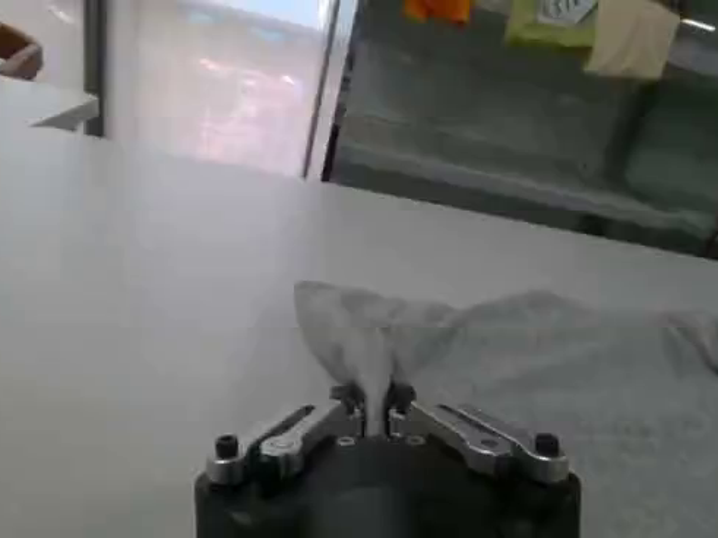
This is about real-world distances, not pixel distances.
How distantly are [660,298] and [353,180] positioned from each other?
1.09 meters

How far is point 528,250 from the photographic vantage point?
513mm

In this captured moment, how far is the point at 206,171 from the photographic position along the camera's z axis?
49.1cm

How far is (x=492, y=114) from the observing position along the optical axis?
4.798ft

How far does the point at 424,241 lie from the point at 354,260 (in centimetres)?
10.2

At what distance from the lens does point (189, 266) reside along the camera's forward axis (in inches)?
12.27

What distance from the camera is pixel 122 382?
0.685 ft

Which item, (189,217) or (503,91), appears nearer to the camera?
(189,217)

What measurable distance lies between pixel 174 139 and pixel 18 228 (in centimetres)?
142.7

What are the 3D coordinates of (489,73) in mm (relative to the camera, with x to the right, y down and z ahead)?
(374, -563, 1407)

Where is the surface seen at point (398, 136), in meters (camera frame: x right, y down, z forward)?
(0.102, -0.347, 1.275)

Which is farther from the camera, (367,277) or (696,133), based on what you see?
(696,133)

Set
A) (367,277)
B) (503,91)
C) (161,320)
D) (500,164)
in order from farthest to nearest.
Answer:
(503,91) > (500,164) > (367,277) > (161,320)

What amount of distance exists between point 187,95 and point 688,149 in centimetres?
146.2

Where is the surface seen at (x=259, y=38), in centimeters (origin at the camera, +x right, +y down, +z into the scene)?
(-30.8, -71.1, 148.3)

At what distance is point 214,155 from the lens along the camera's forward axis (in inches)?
63.93

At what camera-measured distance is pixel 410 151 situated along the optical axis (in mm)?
1156

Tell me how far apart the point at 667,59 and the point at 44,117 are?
3.978 feet

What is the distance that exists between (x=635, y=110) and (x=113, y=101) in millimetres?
1642

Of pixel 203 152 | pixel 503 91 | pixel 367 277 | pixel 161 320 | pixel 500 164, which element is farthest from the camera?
pixel 203 152

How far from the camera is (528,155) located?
4.887 ft

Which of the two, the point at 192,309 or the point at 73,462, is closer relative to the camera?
the point at 73,462

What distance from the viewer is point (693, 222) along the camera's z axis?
1224 mm
